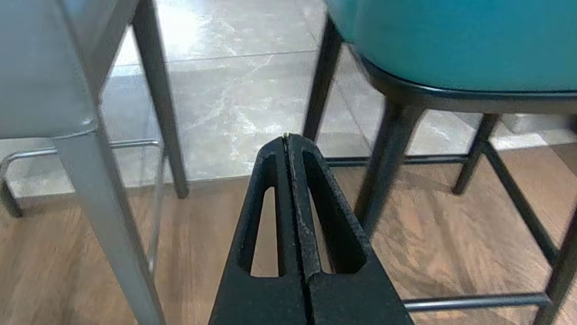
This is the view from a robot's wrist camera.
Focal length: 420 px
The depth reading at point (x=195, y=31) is 159.2 cm.
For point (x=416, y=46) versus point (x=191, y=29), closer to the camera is point (x=416, y=46).
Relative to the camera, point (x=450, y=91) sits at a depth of 38.2 cm.
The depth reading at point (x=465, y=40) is 34.1 cm.
